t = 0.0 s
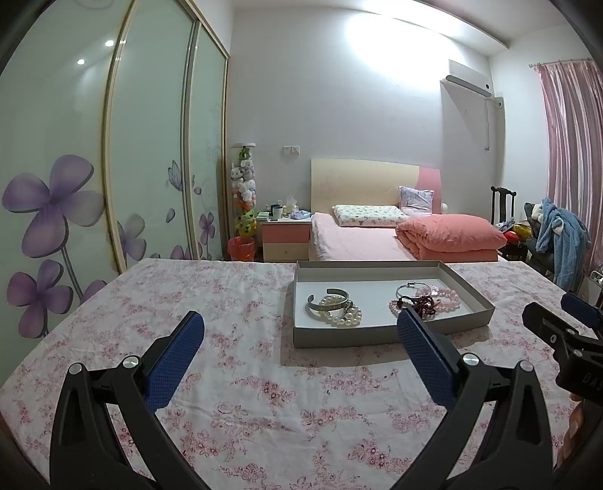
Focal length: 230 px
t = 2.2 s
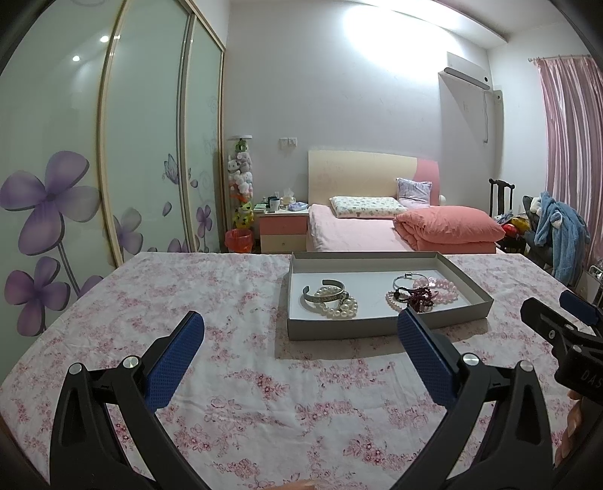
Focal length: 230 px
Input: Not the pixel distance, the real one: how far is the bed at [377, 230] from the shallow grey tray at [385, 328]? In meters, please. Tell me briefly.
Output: ~1.49 m
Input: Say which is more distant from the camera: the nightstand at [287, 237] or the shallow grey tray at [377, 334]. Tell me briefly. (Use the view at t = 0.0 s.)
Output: Probably the nightstand.
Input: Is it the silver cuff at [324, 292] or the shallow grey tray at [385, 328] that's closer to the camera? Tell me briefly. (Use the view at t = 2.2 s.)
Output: Should be the shallow grey tray.
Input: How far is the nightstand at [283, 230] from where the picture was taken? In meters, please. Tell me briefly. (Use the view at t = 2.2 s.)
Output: About 2.12 m from the camera.
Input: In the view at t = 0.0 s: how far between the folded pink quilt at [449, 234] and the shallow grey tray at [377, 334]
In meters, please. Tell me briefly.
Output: About 1.23 m, straight-line.
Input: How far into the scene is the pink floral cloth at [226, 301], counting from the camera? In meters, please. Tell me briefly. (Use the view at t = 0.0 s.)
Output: 0.38 m.
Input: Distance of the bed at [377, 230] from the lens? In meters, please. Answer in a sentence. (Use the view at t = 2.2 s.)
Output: Its depth is about 1.67 m.
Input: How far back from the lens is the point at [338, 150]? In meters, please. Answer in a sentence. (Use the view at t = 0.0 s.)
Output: It's roughly 2.22 m from the lens.
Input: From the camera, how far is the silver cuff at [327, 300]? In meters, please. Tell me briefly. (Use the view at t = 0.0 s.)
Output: 0.38 m, roughly.
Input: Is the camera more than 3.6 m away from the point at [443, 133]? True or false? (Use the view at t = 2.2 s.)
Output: false
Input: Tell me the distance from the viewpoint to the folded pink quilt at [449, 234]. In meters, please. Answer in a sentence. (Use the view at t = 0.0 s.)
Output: Its depth is about 1.19 m.
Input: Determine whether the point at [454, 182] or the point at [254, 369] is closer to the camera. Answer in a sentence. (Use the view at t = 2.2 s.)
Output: It's the point at [254, 369].
